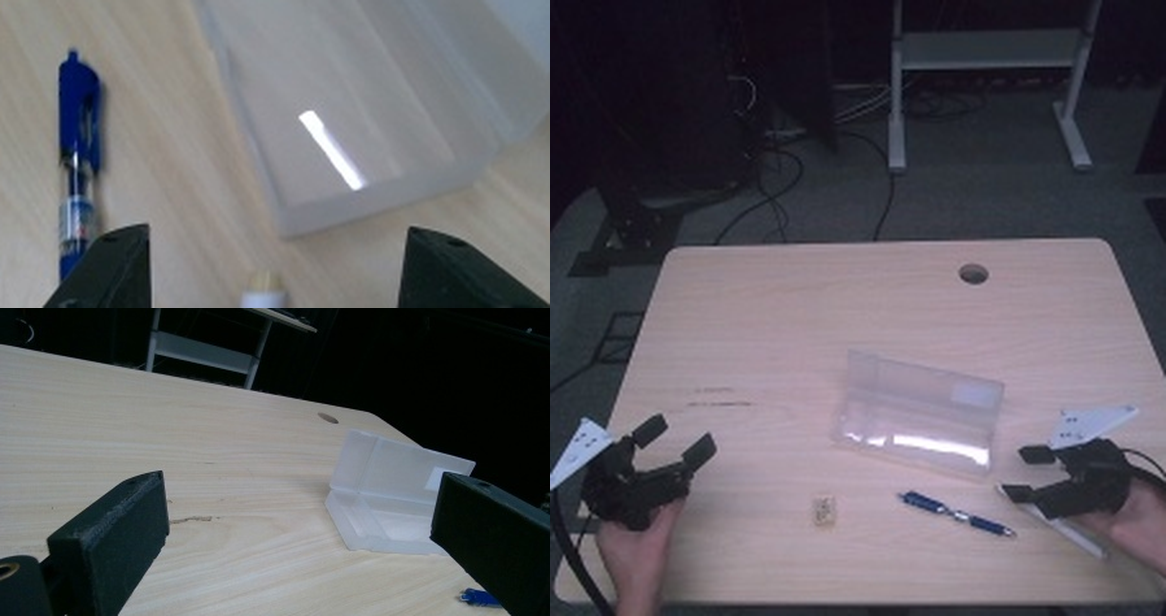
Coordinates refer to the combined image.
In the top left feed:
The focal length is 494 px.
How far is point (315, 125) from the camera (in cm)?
18.1
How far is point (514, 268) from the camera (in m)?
0.15
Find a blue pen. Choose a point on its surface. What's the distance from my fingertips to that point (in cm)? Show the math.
Where the fingertips would meet: pixel (266, 252), depth ≈ 11.2 cm
Blue pen: pixel (77, 154), depth ≈ 17.3 cm
Forward = object depth − fingertip depth = 17.3 − 11.2 = 6.1 cm
Right of the fingertips ≈ -6.2 cm
Down from the fingertips ≈ -3.1 cm
Straight-line distance = √(forward² + right² + down²) = √(6.1² + (-6.2)² + (-3.1)²) = 9.2 cm
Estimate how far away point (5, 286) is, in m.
0.16
